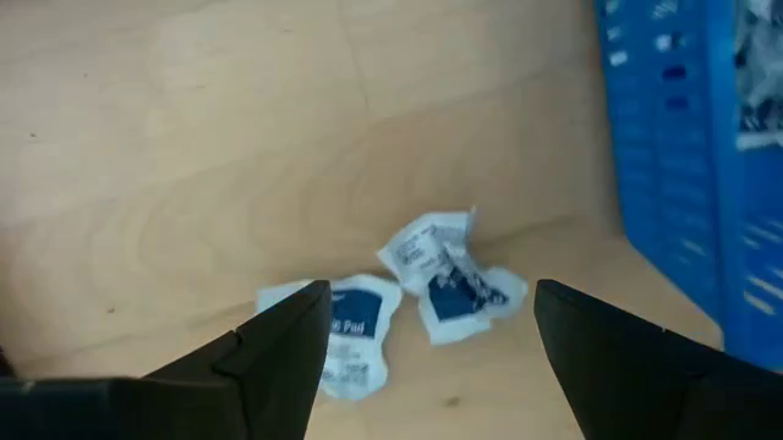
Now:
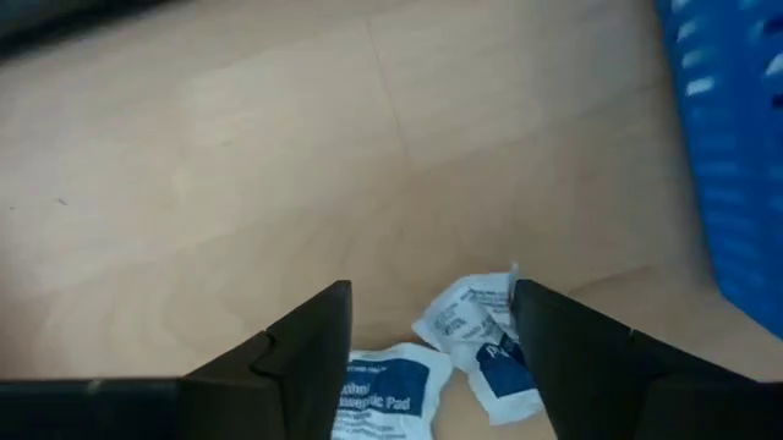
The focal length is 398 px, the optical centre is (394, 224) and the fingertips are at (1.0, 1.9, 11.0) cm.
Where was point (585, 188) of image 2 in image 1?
[523, 144]
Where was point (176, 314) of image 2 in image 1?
[151, 244]
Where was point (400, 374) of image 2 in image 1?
[356, 302]
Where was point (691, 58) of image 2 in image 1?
[614, 33]
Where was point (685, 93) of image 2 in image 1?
[609, 61]
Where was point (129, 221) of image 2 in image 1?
[102, 158]
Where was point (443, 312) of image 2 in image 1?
[405, 244]
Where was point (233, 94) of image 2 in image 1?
[201, 41]
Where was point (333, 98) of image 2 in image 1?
[300, 52]
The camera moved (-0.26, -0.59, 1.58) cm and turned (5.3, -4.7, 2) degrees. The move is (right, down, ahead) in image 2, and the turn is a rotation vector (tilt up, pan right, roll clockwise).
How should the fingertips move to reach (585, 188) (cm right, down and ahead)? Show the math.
Same point in image 1: (523, 144)
Lens distortion: small
With the camera's turn undone = (523, 144) rotated by (-5.3, 4.7, -2) degrees = (556, 175)
Disparity in x = 556 - 585 = -29 px
Pixels from centre = 556 - 394 = 162 px
Depth = (focal length * move right - pixels from centre * move ahead) / disparity = (398 * (-0.26) - 162 * 1.58) / (-29) = (-103.48 - 255.96) / (-29) = -359.44 / (-29) = 12.4 cm
Right of the camera = (x - centre x) * depth / focal length = (585 - 394) * 12.4 / 398 = 6.0 cm
Down from the camera = (y - centre y) * depth / focal length = (188 - 224) * 12.4 / 398 = -1.1 cm
Offset = (right, down, depth) - fingertips = (6.0, -1.1, 12.4) - (1.0, 1.9, 11.0) = (5.0, -3.0, 1.4) cm
Between the fingers? no
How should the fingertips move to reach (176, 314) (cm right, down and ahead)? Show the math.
Same point in image 1: (151, 244)
Lens distortion: small
With the camera's turn undone = (151, 244) rotated by (-5.3, 4.7, -2) degrees = (193, 287)
Disparity in y = 287 - 314 = -27 px
Pixels from centre = 287 - 224 = 63 px
Depth = (focal length * move down - pixels from centre * move ahead) / disparity = (398 * (-0.59) - 63 * 1.58) / (-27) = (-234.82 - 99.54) / (-27) = -334.36 / (-27) = 12.4 cm
Right of the camera = (x - centre x) * depth / focal length = (176 - 394) * 12.4 / 398 = -6.8 cm
Down from the camera = (y - centre y) * depth / focal length = (314 - 224) * 12.4 / 398 = 2.8 cm
Offset = (right, down, depth) - fingertips = (-6.8, 2.8, 12.4) - (1.0, 1.9, 11.0) = (-7.8, 0.9, 1.4) cm
Between the fingers? no
